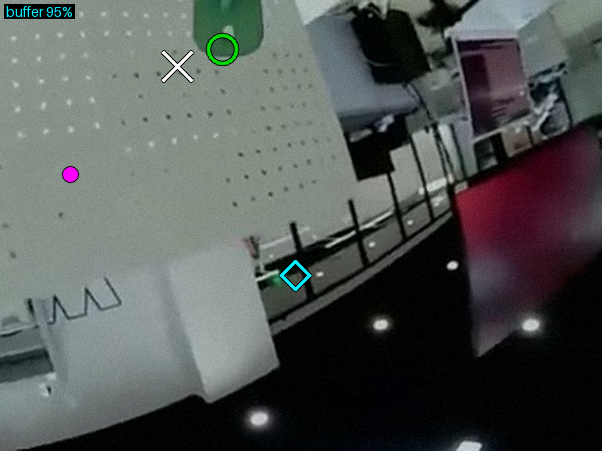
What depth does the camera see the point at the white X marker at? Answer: Estimated at 35.8 centimeters.
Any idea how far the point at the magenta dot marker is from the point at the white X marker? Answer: Somewhere around 17.2 centimeters.
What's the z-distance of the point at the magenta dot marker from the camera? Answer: Its depth is about 27.6 centimeters.
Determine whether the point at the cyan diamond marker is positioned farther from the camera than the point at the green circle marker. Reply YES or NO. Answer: YES
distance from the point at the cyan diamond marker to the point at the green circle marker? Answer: 411.7 centimeters or so.
